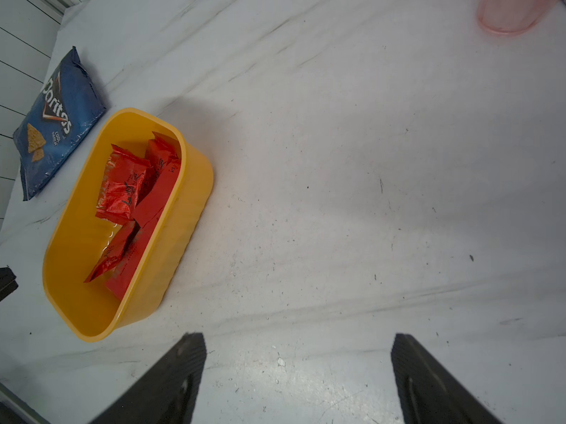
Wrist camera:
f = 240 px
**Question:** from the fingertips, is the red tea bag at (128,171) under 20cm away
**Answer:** No.

